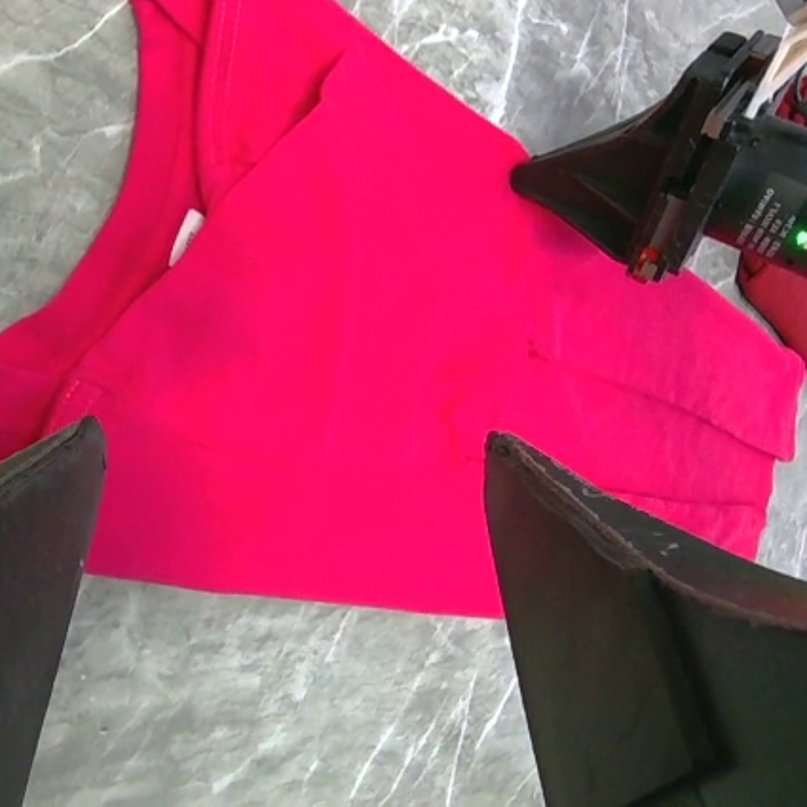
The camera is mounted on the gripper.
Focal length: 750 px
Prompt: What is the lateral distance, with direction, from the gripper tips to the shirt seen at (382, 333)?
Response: right 3.2cm

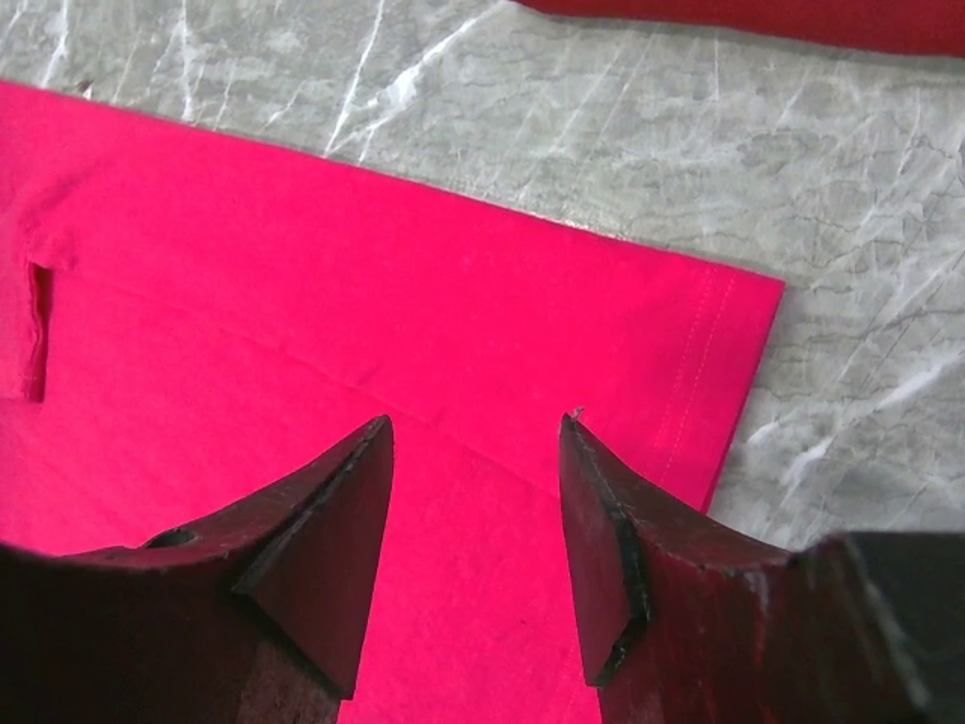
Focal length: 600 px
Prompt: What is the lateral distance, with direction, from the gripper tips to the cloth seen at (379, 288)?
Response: left 4.6cm

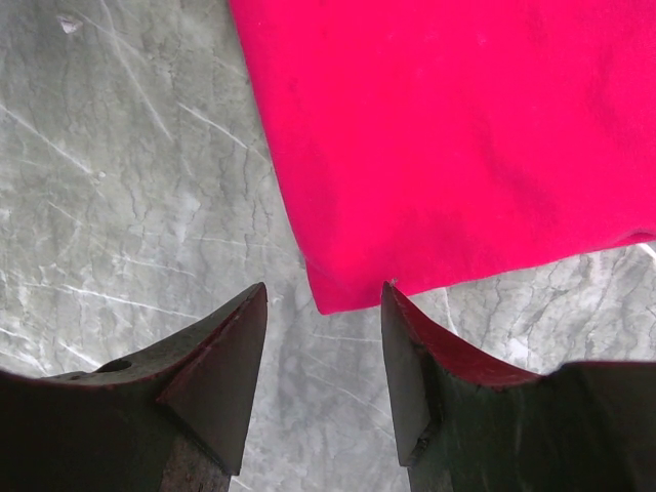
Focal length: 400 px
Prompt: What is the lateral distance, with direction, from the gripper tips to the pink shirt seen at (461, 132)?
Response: right 5.1cm

